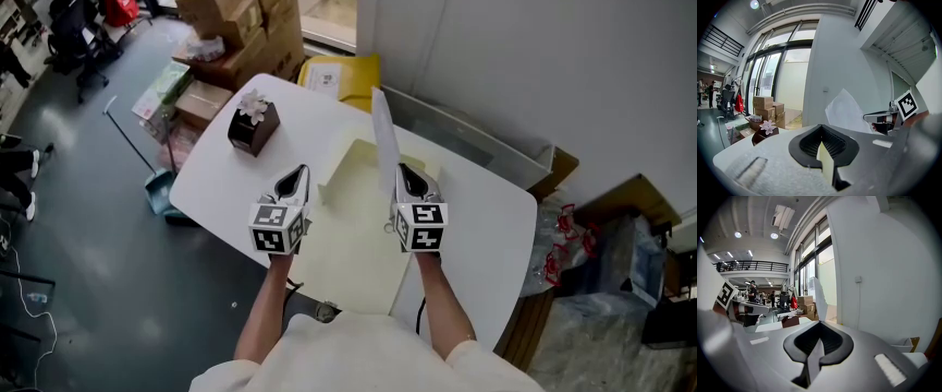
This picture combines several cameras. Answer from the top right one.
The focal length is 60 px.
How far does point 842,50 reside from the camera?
102.1cm

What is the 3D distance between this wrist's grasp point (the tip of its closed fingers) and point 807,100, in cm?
89.5

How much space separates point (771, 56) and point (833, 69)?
6.889 ft

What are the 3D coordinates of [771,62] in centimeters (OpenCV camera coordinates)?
(-156.7, -113.1, 136.8)

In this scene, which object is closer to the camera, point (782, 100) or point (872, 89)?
point (872, 89)

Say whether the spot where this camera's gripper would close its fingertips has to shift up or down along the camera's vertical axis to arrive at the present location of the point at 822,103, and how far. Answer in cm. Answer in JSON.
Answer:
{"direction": "down", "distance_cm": 6.5}

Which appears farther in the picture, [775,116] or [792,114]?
[792,114]

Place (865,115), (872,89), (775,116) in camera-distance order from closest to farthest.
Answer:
(865,115) → (775,116) → (872,89)

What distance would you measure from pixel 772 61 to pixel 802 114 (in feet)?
6.424

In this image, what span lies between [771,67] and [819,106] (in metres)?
1.901

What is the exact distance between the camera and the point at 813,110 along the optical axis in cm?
99.3

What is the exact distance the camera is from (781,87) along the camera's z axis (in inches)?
52.79

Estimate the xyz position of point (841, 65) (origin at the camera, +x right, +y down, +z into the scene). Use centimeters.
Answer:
(42.0, -61.7, 101.2)

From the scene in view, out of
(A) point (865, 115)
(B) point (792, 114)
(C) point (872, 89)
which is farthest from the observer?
(B) point (792, 114)

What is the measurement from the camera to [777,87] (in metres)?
1.340

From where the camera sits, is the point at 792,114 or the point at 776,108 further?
the point at 792,114

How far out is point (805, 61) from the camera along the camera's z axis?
1.349 m

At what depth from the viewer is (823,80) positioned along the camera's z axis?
100.9cm

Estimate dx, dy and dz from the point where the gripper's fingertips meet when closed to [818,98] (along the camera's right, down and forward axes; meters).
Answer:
(-0.033, -0.029, 0.890)

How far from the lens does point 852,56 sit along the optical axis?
3.327 feet

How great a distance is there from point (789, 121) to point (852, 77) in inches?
69.82

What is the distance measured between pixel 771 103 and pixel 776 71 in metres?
1.031

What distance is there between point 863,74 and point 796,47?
6.322 feet

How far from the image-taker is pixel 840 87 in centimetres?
100.1

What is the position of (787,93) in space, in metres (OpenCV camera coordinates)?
(-0.808, -0.079, 1.330)

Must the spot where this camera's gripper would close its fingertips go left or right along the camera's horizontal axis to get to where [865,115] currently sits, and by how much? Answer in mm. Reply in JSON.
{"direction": "right", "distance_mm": 169}

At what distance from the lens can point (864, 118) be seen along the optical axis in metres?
0.185
